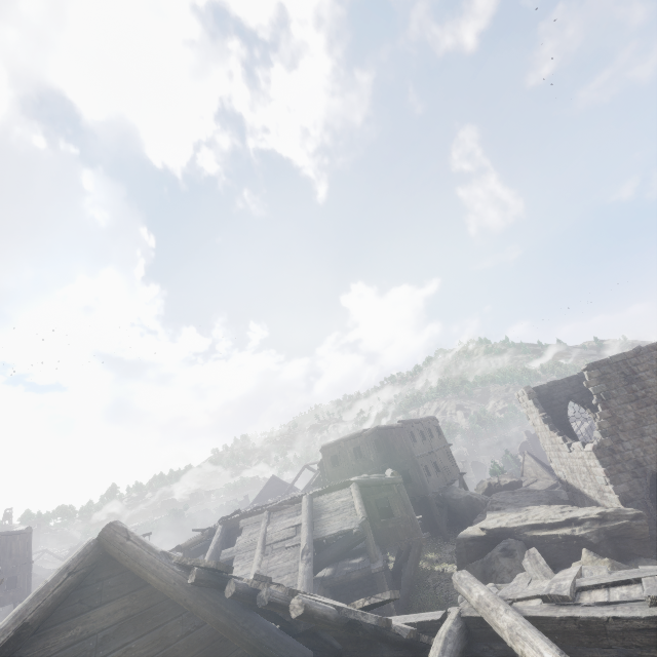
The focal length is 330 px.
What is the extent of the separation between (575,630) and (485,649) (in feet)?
4.99

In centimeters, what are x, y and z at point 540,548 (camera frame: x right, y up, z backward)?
(985, -1023, -1527)

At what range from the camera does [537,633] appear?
4402mm

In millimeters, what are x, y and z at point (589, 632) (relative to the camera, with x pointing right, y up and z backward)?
(4036, -4702, -5074)

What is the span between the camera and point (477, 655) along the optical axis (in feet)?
18.7

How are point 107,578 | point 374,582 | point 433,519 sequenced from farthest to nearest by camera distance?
point 433,519
point 374,582
point 107,578

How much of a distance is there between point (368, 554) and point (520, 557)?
22.6 ft

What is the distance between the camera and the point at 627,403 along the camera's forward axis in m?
17.2

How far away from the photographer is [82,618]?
538cm

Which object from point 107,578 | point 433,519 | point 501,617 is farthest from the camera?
point 433,519

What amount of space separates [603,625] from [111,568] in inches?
322

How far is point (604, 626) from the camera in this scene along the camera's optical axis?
5.00m

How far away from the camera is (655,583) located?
17.5 ft

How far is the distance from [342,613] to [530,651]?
2.43 metres

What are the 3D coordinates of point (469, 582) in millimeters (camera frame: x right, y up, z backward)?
(2739, -4931, -6375)

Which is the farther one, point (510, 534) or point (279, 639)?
point (510, 534)

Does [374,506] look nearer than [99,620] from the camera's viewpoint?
No

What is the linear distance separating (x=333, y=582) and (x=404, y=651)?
807 centimetres

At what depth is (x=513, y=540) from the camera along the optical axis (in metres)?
15.2

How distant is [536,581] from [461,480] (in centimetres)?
2688

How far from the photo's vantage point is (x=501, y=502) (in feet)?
70.8

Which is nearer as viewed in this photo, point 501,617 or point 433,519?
point 501,617

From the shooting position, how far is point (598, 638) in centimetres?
501
